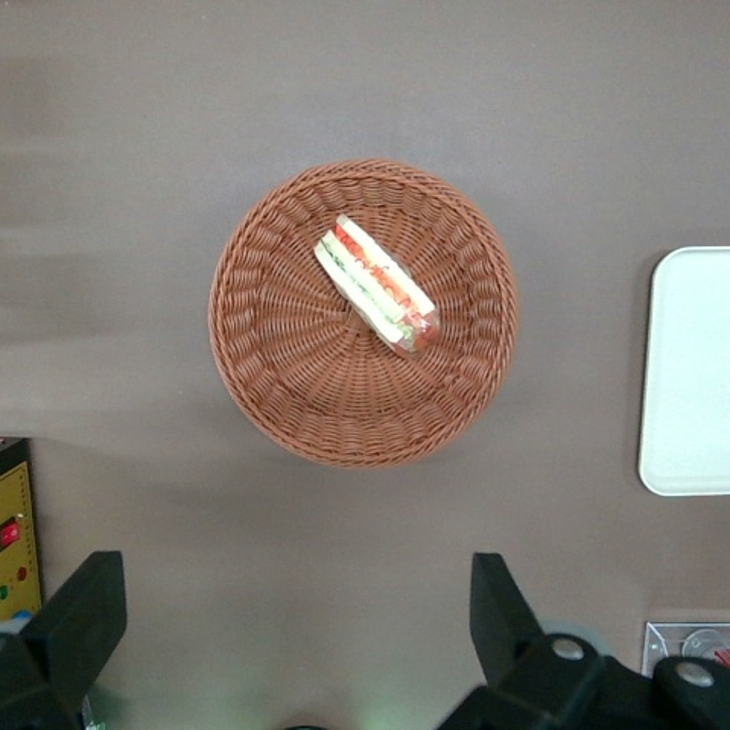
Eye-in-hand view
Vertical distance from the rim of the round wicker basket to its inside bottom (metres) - 0.05 m
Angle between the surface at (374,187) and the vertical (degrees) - 28°
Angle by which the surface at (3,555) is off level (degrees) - 89°
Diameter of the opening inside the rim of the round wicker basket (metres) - 0.27 m
